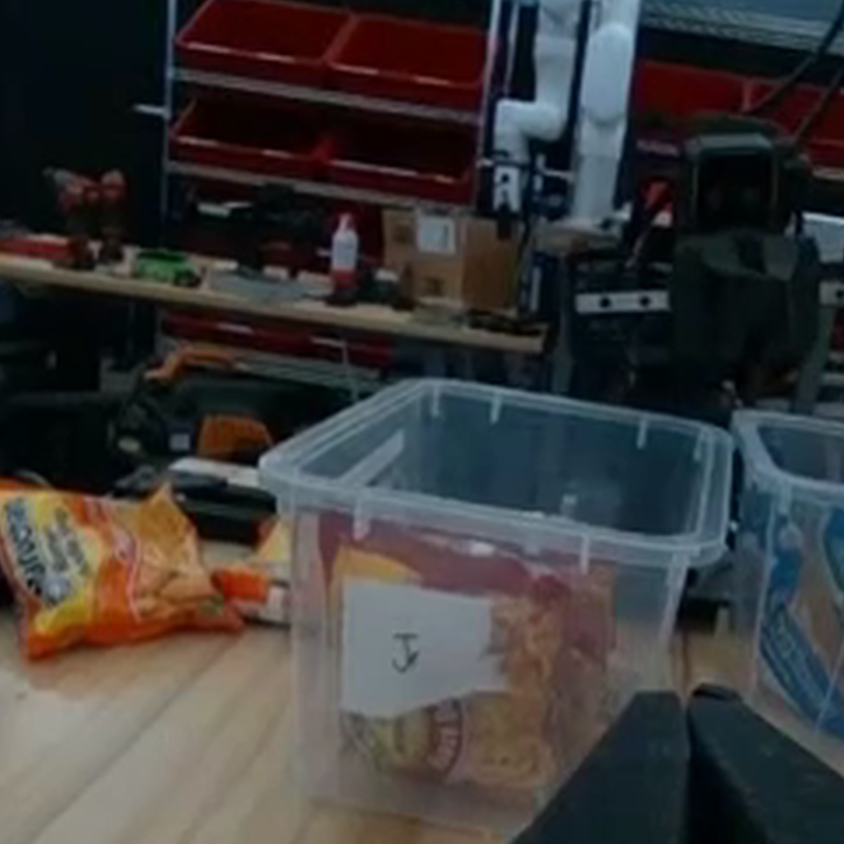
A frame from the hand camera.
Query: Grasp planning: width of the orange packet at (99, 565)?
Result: Just about 106 millimeters.
